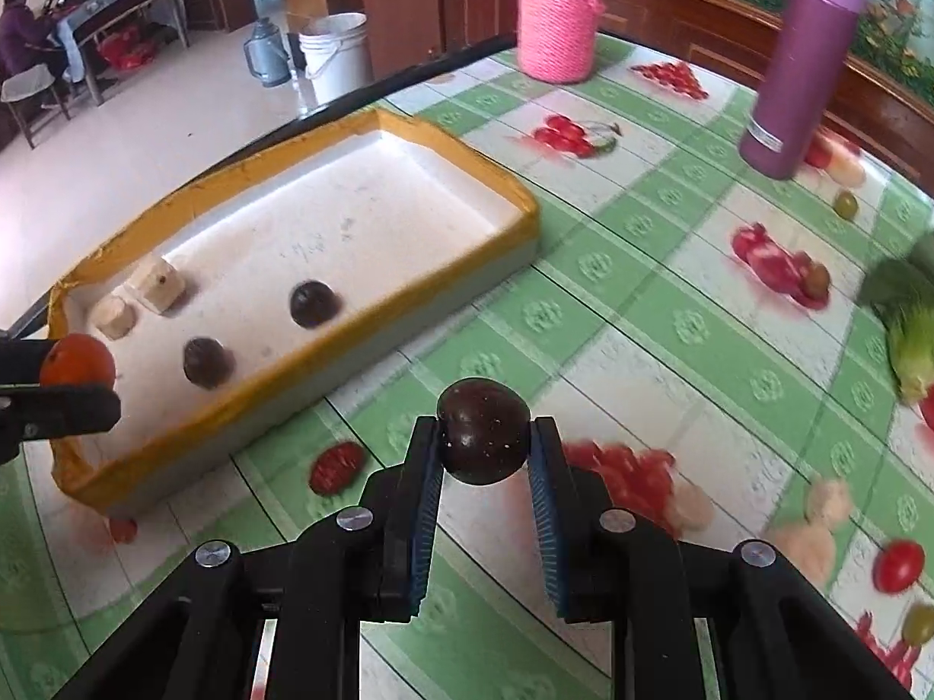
[request] Working rightmost-first in the camera view, which should be grasped before the other, the dark round plum or the purple bottle at (800, 69)?
[reply] the purple bottle
[request] If the mandarin at (77, 358) and the pink flask were accidentally swapped, on which side of the pink flask would the mandarin at (77, 358) then be, left or right?
[reply] right
[request] Would the dark round plum need a longer hook than the pink flask to pull it in to the camera?
[reply] no
[request] If you swept your eyes up from the bottom edge of the picture, which of the purple bottle at (800, 69) or the mandarin at (77, 358) would you come to first?
[reply] the mandarin
[request] In the camera's view, which way would the pink flask need to slide to line up with the mandarin at (77, 358): right or left?
[reply] left
[request] For a time-of-flight sensor at the lens, would the dark round plum or the pink flask return its echo earlier? Answer the dark round plum or the pink flask.
[reply] the dark round plum
